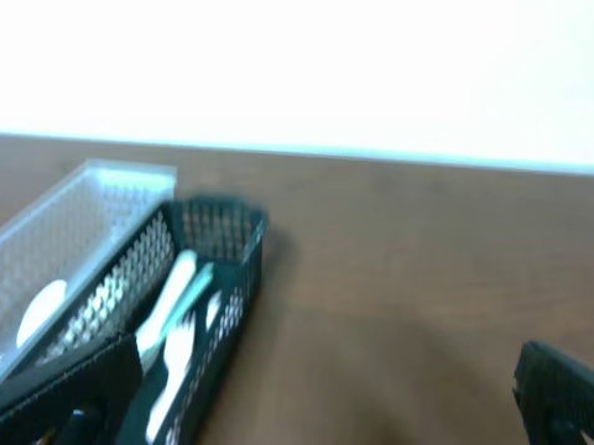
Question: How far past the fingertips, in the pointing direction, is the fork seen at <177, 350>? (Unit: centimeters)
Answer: 21.6 cm along the approach axis.

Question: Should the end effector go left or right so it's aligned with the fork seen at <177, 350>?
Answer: From what I can see, left.

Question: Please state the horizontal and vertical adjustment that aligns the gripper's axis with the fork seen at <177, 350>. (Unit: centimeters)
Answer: Move the gripper 13.8 cm left and 19.4 cm down.

